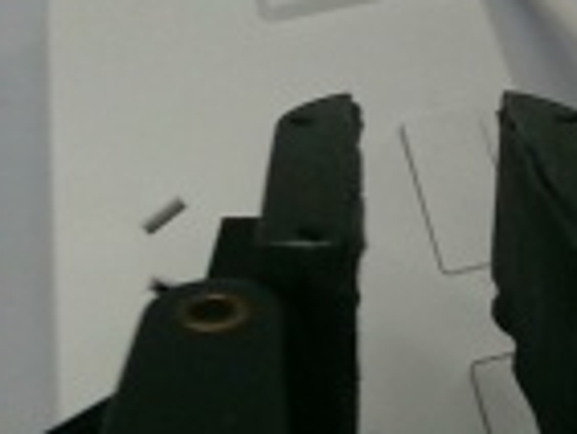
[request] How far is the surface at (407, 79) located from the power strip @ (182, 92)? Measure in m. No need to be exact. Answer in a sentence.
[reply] I'd say 0.04 metres.
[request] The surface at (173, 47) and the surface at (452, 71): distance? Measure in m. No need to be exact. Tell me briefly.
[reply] Roughly 0.05 metres.
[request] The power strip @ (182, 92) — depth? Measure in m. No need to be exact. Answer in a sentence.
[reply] I'd say 0.17 metres.
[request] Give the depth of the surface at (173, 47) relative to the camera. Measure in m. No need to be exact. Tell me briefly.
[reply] About 0.17 metres from the camera.
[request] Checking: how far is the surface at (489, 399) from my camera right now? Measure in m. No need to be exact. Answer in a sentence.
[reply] That's 0.13 metres.
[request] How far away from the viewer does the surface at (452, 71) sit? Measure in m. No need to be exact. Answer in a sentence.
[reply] I'd estimate 0.16 metres.
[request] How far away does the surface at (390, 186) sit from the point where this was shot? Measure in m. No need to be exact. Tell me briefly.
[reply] About 0.15 metres.
